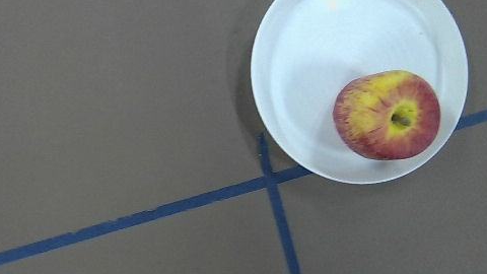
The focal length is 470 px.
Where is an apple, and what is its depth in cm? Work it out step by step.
Location: (387, 112)
Edges: (386, 71), (386, 159)
Apparent size = 159 - 71 = 88 px
Physical size ~ 6.6 cm
Depth = focal length * physical size / apparent size = 470 * 6.6 / 88 = 35.2 cm
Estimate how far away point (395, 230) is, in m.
0.402
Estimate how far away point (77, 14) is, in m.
0.392
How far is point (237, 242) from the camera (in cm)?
39.1
